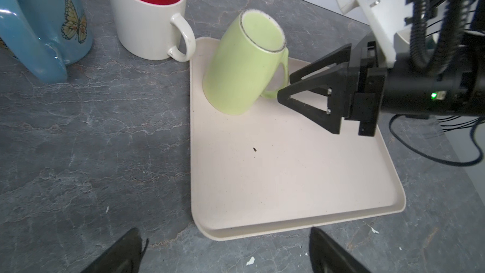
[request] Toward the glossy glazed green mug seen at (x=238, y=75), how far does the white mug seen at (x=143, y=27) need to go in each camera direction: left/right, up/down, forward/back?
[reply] 10.8 centimeters to the right, 4.9 centimeters down, 0.3 centimeters forward.
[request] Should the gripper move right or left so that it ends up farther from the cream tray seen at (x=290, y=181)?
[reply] Left.
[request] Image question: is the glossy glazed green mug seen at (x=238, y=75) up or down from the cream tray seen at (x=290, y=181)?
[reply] Up.
